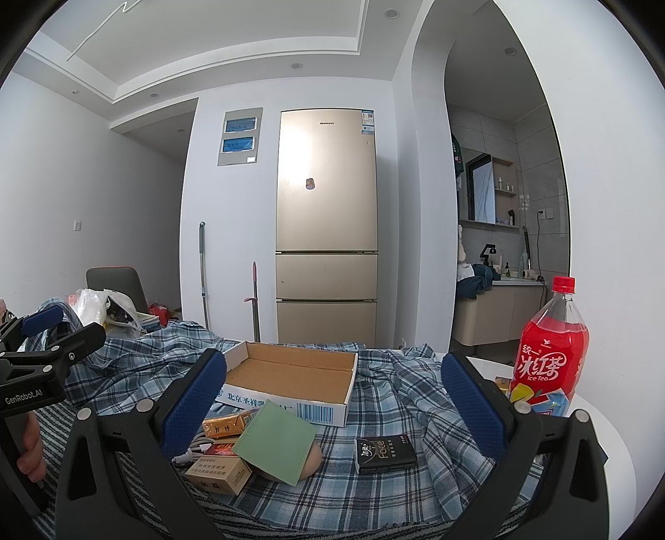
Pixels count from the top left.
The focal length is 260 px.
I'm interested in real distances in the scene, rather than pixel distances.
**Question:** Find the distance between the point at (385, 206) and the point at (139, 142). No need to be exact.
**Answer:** roughly 3.2 m

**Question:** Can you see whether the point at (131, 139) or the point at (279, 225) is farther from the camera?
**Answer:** the point at (131, 139)

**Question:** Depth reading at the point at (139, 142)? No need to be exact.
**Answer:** roughly 2.2 m

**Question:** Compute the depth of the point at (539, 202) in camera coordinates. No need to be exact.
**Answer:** roughly 1.5 m

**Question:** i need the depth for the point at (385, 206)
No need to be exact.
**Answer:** roughly 1.8 m

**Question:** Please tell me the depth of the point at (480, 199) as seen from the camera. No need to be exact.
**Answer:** roughly 1.8 m

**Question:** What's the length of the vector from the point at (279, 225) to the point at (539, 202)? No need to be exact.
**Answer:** roughly 2.1 m

